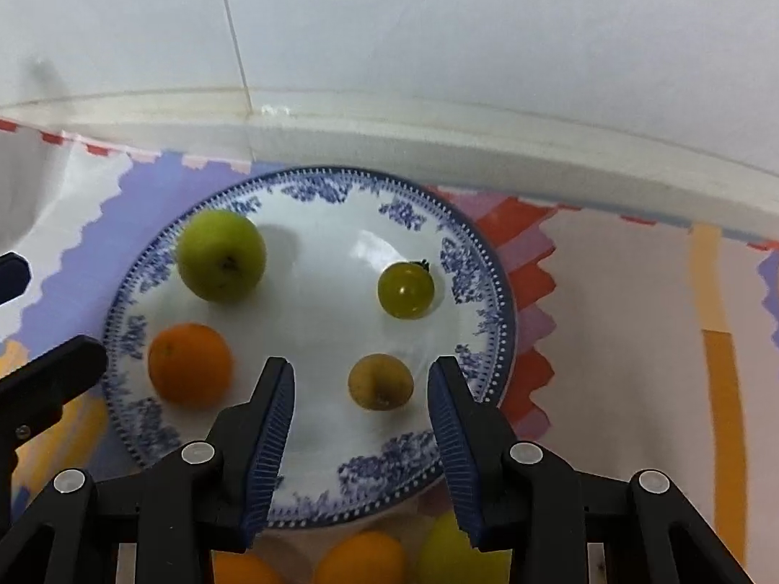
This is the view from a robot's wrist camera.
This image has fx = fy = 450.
Which is nearer to bumping into the top border of the picture: the small brown fruit at (381,382) or the green apple at (218,256)?
Answer:
The green apple
If the green apple at (218,256) tows the small green tomato at (406,288) behind it, which way is the pair heading in the image, right or left?
Answer:
Left
If the camera can't move and both are equally far away, which of the green apple at (218,256) or the small brown fruit at (381,382) would need a more wide-angle setting to fill the picture?
Answer:
The green apple
Hit the green apple at (218,256) sideways toward the farthest side edge of the frame. Which way is that, right or left?
Answer:
Right
